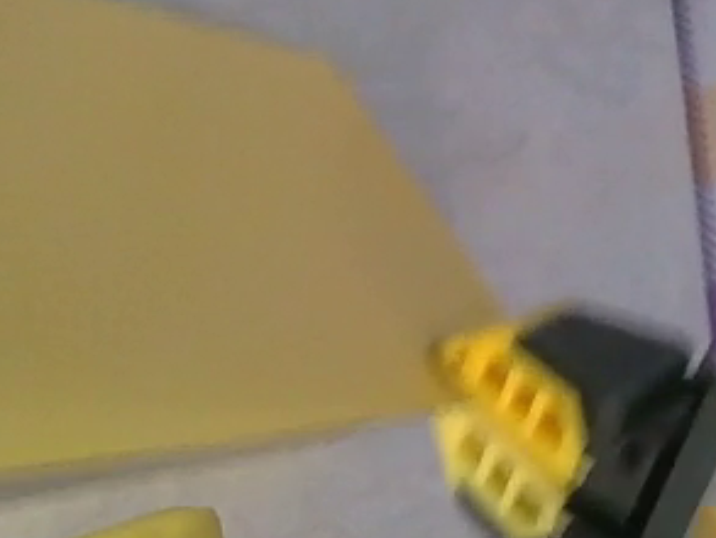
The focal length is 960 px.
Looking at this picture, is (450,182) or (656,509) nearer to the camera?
(656,509)

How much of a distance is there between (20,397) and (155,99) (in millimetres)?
121

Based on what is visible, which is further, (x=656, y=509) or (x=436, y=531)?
(x=436, y=531)

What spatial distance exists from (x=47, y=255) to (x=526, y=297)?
13.54 inches

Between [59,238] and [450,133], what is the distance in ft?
0.997

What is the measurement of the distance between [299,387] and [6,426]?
0.235 feet

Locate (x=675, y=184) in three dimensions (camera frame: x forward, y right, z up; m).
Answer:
(0.703, 0.240, 0.063)

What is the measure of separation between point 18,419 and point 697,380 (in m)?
0.158

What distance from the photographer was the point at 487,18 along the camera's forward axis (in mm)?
539

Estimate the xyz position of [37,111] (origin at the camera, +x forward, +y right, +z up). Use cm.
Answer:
(24.2, -7.8, 3.9)

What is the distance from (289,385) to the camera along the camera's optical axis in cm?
22.7

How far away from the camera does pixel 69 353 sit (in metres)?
0.196

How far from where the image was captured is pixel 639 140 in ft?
2.187

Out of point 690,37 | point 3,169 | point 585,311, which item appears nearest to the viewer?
point 3,169

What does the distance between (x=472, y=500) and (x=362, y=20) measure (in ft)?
0.867

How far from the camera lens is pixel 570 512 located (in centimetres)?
23.5

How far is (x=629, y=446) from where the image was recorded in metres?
0.226

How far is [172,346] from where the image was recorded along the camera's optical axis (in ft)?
0.702

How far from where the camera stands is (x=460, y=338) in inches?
10.56

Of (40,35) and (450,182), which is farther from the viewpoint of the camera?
(450,182)

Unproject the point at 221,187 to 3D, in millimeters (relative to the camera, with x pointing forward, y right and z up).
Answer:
(269, -37, 23)

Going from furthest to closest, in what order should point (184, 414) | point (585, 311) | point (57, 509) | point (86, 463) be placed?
point (57, 509) → point (585, 311) → point (184, 414) → point (86, 463)

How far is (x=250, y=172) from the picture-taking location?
0.930 feet
